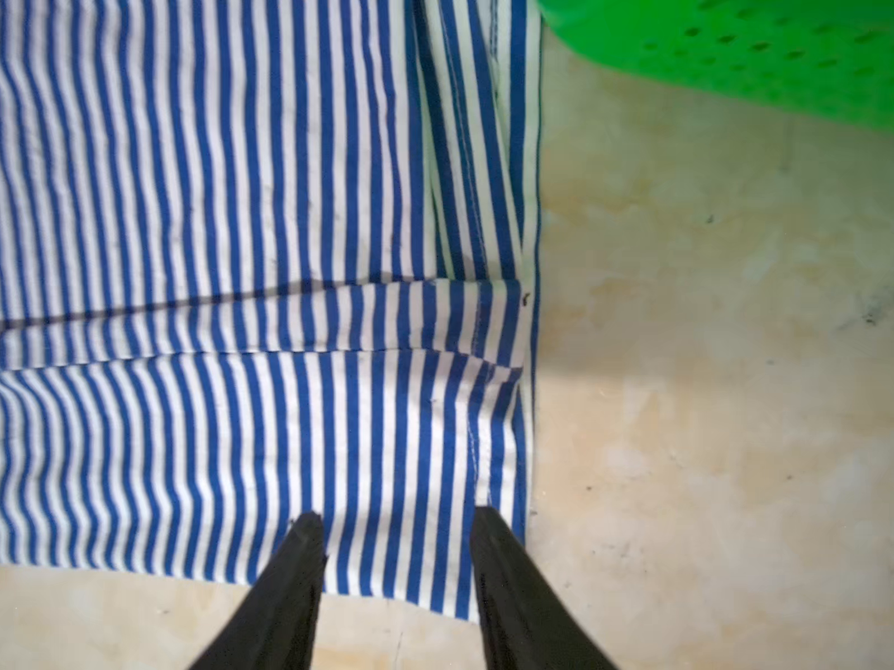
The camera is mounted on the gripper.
(1) To get to the green basket @ (831, 59), what vertical direction in the photo does the striped cloth @ (197, 215) need to move in?
[1] up
[2] down
Solution: 1
(2) For the striped cloth @ (197, 215) to reach the green basket @ (831, 59), which depth direction relative to the camera is needed: farther or closer?
[1] farther
[2] closer
Solution: 2
(3) Is the striped cloth @ (197, 215) located right or left of the gripper in the camera view?
[1] left
[2] right
Solution: 1
(4) gripper needs to line up with the green basket @ (831, 59). which way should it move sideways, left or right?
[1] left
[2] right
Solution: 2
